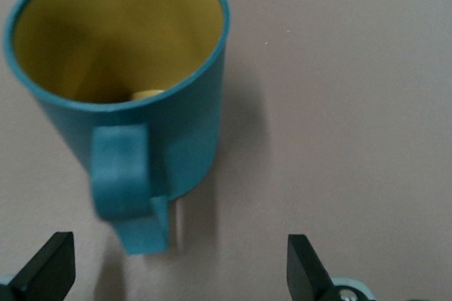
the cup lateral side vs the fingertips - left
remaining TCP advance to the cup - 0.049 metres
